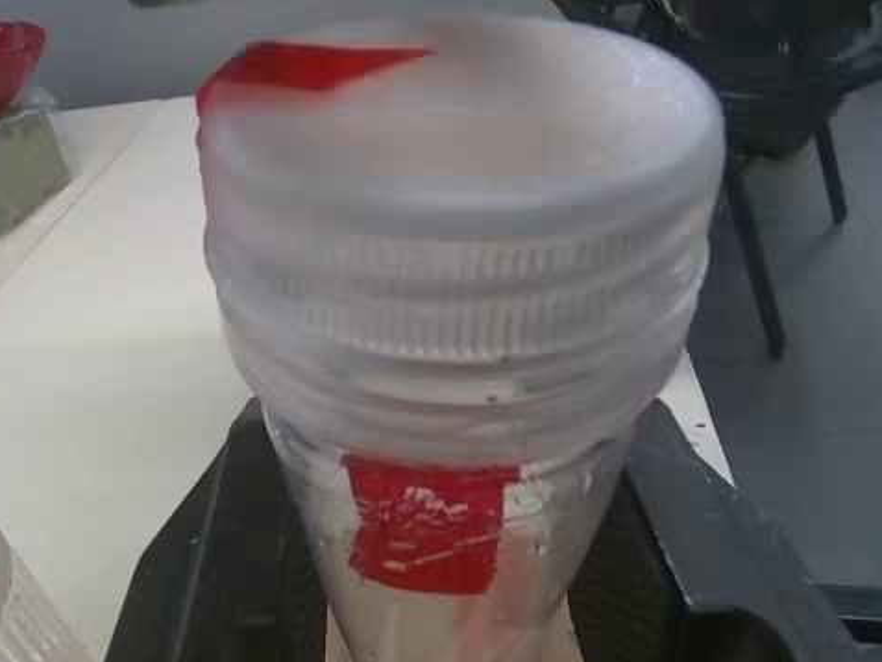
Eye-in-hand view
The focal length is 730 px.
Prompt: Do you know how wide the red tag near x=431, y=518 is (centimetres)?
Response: 1.1 centimeters

